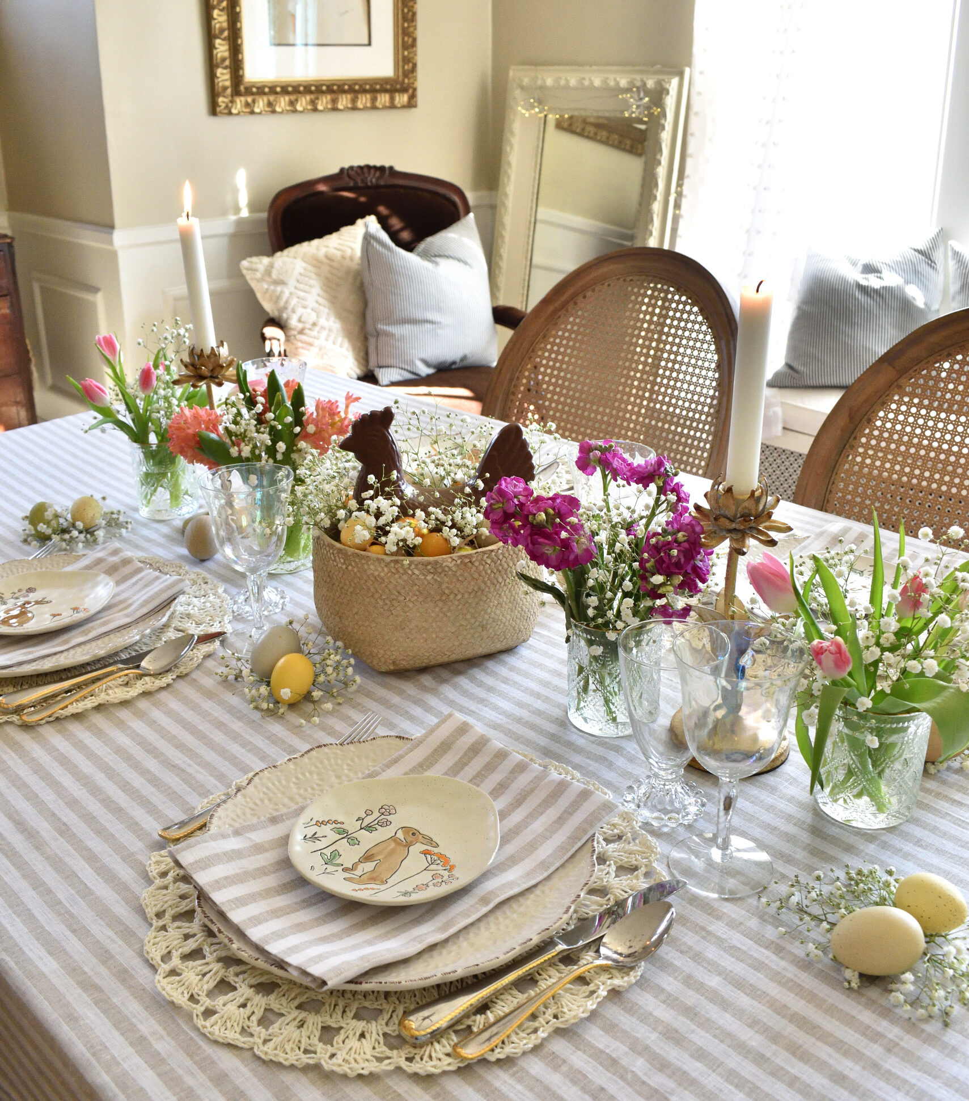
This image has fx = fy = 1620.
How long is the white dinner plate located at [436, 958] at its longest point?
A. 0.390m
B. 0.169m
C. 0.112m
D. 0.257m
D. 0.257m
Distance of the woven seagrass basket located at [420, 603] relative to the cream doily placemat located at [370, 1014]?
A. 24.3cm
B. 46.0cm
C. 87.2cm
B. 46.0cm
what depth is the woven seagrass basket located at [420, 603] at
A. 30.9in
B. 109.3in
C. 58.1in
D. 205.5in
C. 58.1in
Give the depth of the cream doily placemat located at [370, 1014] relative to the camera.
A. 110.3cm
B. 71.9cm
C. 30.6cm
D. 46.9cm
A. 110.3cm
